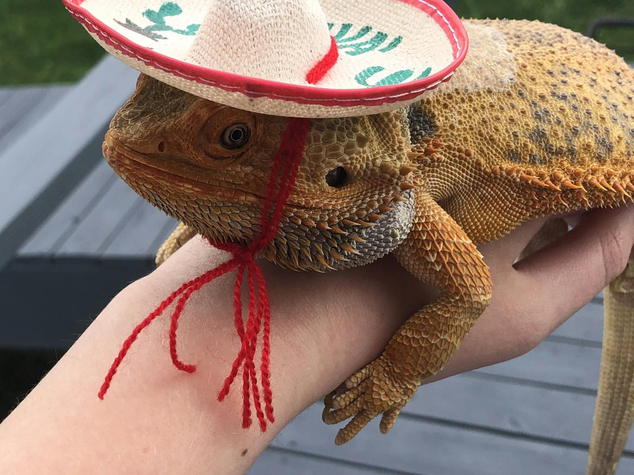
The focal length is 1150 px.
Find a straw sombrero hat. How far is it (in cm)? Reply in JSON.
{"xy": [276, 35], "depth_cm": 27.6}
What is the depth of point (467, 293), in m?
0.324
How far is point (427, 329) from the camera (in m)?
0.329
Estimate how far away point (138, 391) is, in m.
0.297
